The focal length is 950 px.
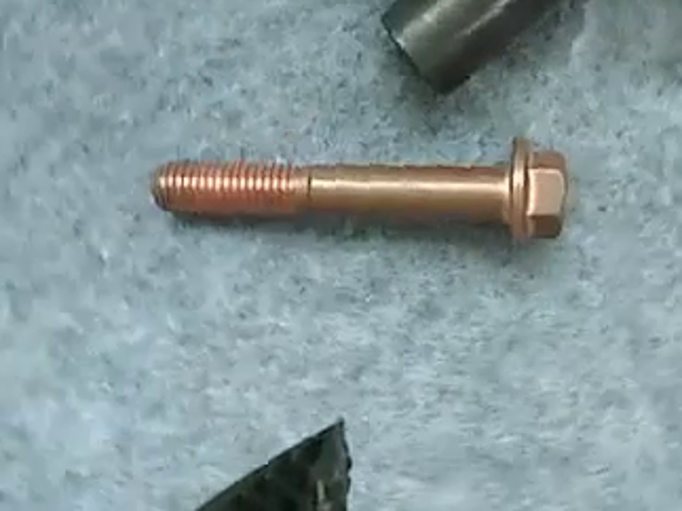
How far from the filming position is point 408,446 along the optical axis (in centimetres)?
19.4

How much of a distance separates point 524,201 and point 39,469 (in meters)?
0.118

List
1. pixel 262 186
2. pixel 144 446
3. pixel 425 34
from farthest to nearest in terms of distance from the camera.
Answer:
pixel 144 446 → pixel 262 186 → pixel 425 34

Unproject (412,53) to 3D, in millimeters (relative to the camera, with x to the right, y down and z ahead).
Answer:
(12, -34, 161)

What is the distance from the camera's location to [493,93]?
0.578 feet

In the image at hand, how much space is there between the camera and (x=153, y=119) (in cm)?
18.5

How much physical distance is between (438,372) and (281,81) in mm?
64

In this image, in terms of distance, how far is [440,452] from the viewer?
0.636 feet

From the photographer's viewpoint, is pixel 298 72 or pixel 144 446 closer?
pixel 298 72

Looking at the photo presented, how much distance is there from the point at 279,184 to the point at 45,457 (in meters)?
0.080

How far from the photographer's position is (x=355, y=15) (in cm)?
17.6

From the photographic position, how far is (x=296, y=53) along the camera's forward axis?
0.179 m

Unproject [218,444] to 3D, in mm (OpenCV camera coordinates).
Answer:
(-26, 40, 199)

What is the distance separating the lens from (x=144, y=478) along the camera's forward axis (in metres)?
0.203

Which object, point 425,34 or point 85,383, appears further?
point 85,383

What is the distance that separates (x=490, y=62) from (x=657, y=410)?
76mm

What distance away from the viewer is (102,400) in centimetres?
20.0

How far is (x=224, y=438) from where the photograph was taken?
0.652 feet

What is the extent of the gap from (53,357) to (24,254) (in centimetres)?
2.2

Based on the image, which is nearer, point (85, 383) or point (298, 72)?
point (298, 72)

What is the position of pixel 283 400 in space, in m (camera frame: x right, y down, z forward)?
(-0.012, 0.030, 0.195)

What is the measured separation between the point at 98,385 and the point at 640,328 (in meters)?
0.111

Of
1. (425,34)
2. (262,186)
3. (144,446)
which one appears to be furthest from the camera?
(144,446)
